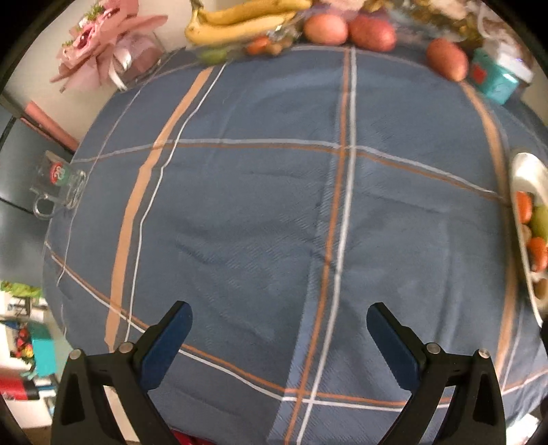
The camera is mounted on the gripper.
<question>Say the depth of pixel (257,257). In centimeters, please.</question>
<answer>The z-distance from the camera to pixel (257,257) is 16.0 cm.</answer>
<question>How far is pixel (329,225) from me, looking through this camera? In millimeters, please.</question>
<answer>The camera sees pixel (329,225) at a depth of 154 mm.</answer>
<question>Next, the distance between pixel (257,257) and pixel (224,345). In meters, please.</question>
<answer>The distance of pixel (257,257) from pixel (224,345) is about 0.076 m.</answer>
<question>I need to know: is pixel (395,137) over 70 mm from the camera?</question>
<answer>yes</answer>
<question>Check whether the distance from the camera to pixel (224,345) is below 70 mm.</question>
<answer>no</answer>
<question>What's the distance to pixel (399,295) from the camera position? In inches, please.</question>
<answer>The distance between the lens and pixel (399,295) is 5.2 in.</answer>
